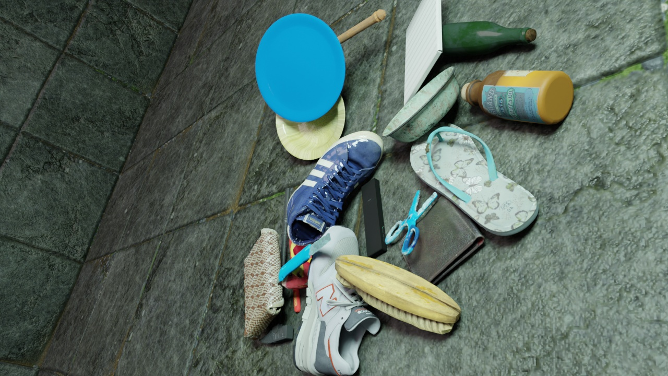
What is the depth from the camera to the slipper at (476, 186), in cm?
67.6
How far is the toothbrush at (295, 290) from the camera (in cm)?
95.0
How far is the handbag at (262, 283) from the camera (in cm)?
92.7
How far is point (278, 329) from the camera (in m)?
0.96
